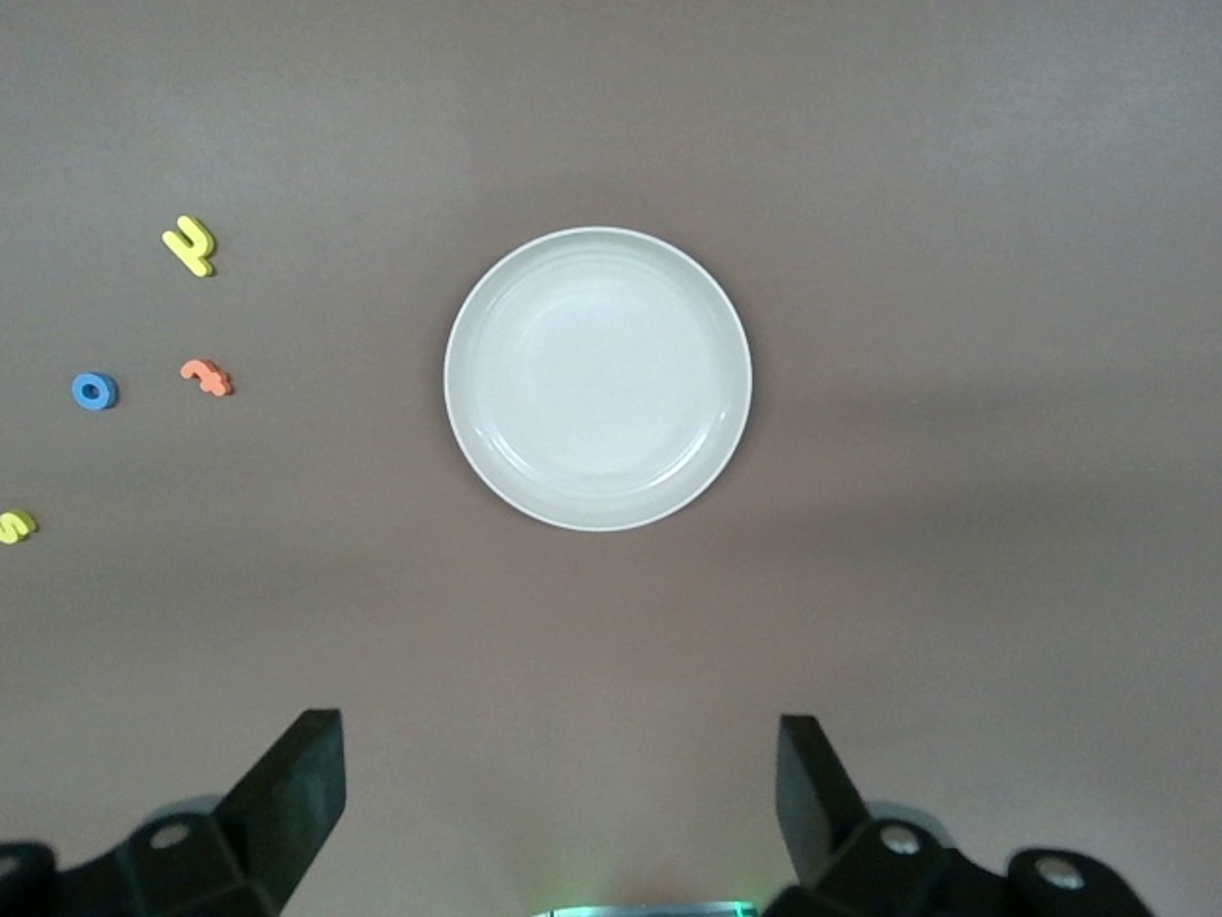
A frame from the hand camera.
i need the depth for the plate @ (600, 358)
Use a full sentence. From the lens, the plate @ (600, 358) is about 491 millimetres away.
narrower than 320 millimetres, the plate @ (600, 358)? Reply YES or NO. YES
